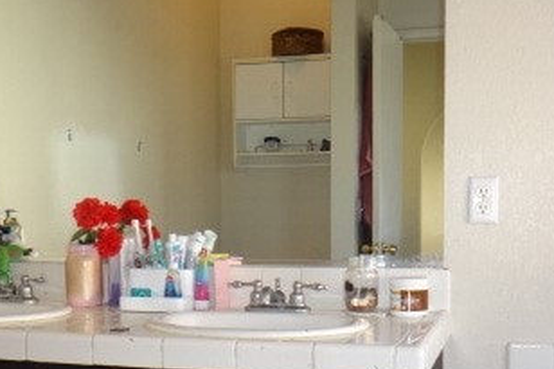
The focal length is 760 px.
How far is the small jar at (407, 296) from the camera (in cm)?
178.9
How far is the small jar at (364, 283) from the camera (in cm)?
188.5
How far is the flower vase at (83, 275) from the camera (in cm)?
199.1
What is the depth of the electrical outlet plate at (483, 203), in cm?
185.5
